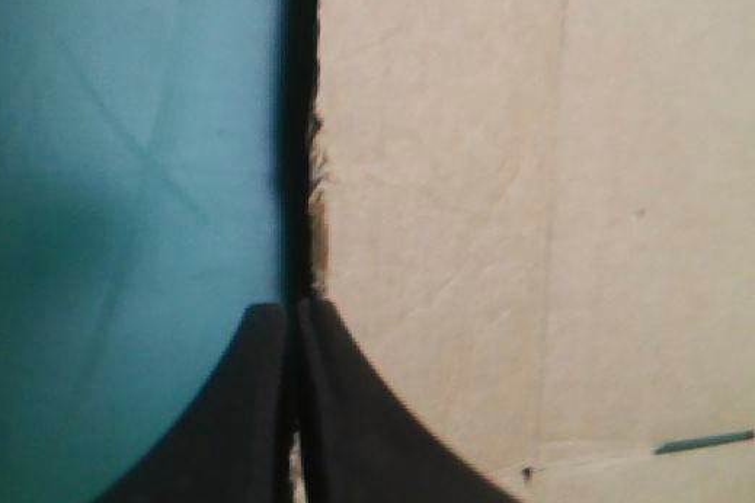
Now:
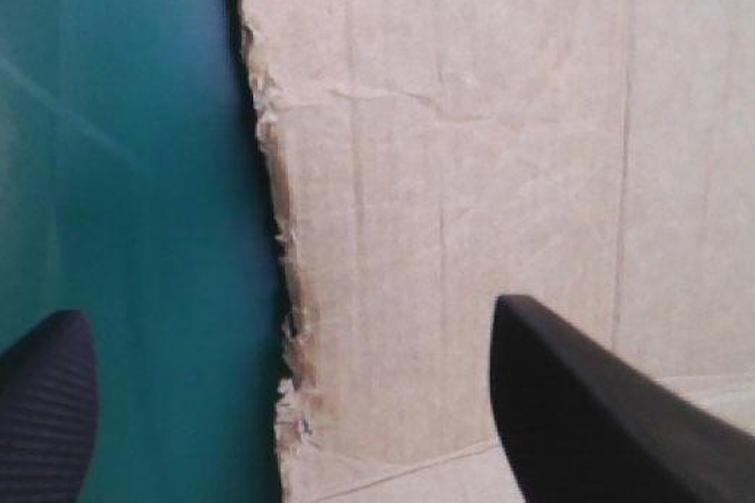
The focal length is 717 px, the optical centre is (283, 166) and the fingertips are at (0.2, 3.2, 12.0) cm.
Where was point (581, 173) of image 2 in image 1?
[521, 266]
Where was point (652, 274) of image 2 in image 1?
[565, 352]
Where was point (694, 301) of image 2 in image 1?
[592, 378]
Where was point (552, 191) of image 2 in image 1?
[503, 276]
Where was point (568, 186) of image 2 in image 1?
[513, 274]
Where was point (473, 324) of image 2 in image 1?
[446, 377]
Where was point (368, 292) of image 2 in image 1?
[376, 339]
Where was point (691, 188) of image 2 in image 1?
[589, 288]
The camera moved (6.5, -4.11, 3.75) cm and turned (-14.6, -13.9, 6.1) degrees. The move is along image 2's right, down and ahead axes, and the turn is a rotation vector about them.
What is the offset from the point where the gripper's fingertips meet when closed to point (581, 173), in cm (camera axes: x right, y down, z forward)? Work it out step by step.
In image 1: (521, 266)
Lens distortion: small
With the camera's turn undone = (521, 266) rotated by (14.6, 13.9, -6.1) degrees = (737, 43)
Shift in x = 737 - 581 = 156 px
Pixels from centre = 737 - 283 = 454 px
Depth = (focal length · move right - pixels from centre · move ahead) / shift = (717 · 6.5 - 454 · 3.75) / 156 = (4660.5 - 1702.5) / 156 = 2958 / 156 = 19.0 cm
Right of the camera = (x - centre x) · depth / focal length = (581 - 283) · 19.0 / 717 = 7.9 cm
Down from the camera = (y - centre y) · depth / focal length = (173 - 166) · 19.0 / 717 = 0.2 cm
From the fingertips = (right, down, depth) - fingertips = (7.9, 0.2, 19.0) - (0.2, 3.2, 12.0) = (7.7, -3.0, 7.0) cm
If I closed now, would that point be between the fingertips? no
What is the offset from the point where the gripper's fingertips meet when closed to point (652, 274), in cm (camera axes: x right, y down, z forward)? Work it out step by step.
In image 1: (565, 352)
Lens distortion: small
With the camera's turn undone = (565, 352) rotated by (14.6, 13.9, -6.1) degrees = (791, 133)
Shift in y = 133 - 274 = -141 px
Pixels from centre = 133 - 166 = -33 px
Depth = (focal length · move down - pixels from centre · move ahead) / shift = (717 · (-4.11) - (-33) · 3.75) / (-141) = (-2946.87 - (-123.75)) / (-141) = -2823.12 / (-141) = 20.0 cm
Right of the camera = (x - centre x) · depth / focal length = (652 - 283) · 20.0 / 717 = 10.3 cm
Down from the camera = (y - centre y) · depth / focal length = (274 - 166) · 20.0 / 717 = 3.0 cm
From the fingertips = (right, down, depth) - fingertips = (10.3, 3.0, 20.0) - (0.2, 3.2, 12.0) = (10.1, -0.2, 8.0) cm
If I closed now, would that point be between the fingertips? no
